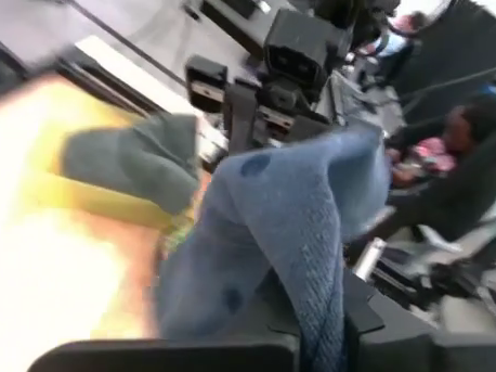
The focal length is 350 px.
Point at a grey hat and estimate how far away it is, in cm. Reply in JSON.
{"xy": [136, 161], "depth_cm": 50.3}
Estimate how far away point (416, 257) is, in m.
1.679
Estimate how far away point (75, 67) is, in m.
0.661
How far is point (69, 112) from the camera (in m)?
0.560
